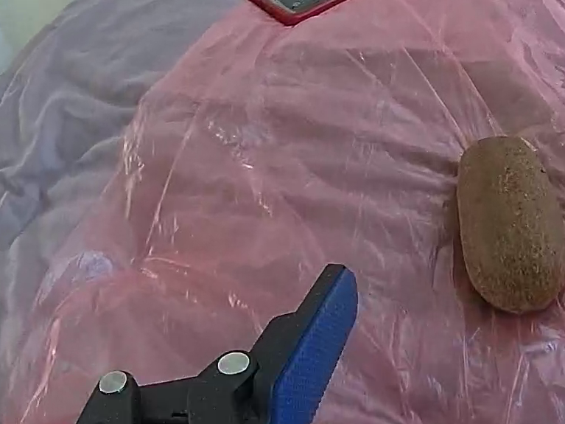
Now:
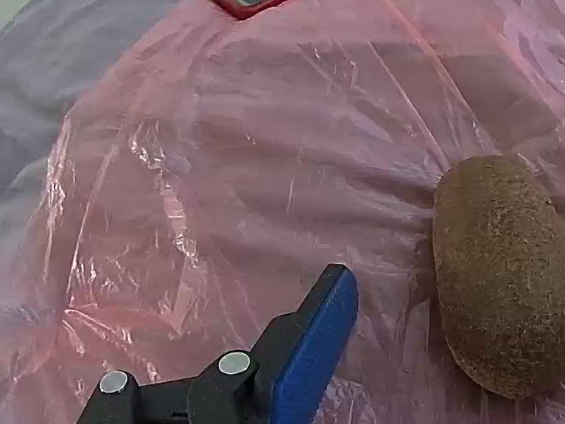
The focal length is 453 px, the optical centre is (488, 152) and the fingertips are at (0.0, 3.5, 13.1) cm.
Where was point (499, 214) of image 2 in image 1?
[506, 178]
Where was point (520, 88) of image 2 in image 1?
[523, 87]
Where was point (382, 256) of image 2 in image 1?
[417, 210]
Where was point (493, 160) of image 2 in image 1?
[502, 139]
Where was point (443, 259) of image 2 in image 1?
[464, 212]
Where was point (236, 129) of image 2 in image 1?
[299, 114]
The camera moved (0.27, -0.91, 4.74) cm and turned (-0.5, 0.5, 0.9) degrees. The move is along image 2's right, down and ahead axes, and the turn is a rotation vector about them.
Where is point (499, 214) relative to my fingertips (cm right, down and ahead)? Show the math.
Match in image 1: (506, 178)
Lens distortion: small
Corrected for the turn = (506, 178) rotated by (0.5, -0.5, -0.9) degrees = (502, 174)
Disparity in y = 174 - 214 = -40 px
Pixels from centre = 174 - 152 = 22 px
Depth = (focal length * move down - pixels from centre * move ahead) / disparity = (453 * (-0.91) - 22 * 4.74) / (-40) = (-412.23 - 104.28) / (-40) = -516.51 / (-40) = 12.9 cm
Right of the camera = (x - centre x) * depth / focal length = (499 - 488) * 12.9 / 453 = 0.3 cm
Down from the camera = (y - centre y) * depth / focal length = (214 - 152) * 12.9 / 453 = 1.8 cm
From the fingertips = (right, down, depth) - fingertips = (0.3, 1.8, 12.9) - (0.0, 3.5, 13.1) = (0.3, -1.7, -0.2) cm
Is that point where the fingertips would close? maybe
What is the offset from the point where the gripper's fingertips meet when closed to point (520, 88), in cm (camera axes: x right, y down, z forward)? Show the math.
Match in image 1: (523, 87)
Lens distortion: small
Corrected for the turn = (523, 87) rotated by (0.5, -0.5, -0.9) degrees = (518, 82)
Disparity in y = 82 - 88 = -6 px, too small to triangulate
Depth ~ 16.8 cm
Right of the camera = (x - centre x) * depth / focal length = (520 - 488) * 16.8 / 453 = 1.2 cm
Down from the camera = (y - centre y) * depth / focal length = (88 - 152) * 16.8 / 453 = -2.4 cm
From the fingertips = (right, down, depth) - fingertips = (1.2, -2.4, 16.8) - (0.0, 3.5, 13.1) = (1.2, -5.9, 3.7) cm
Is that point where the fingertips would close? no
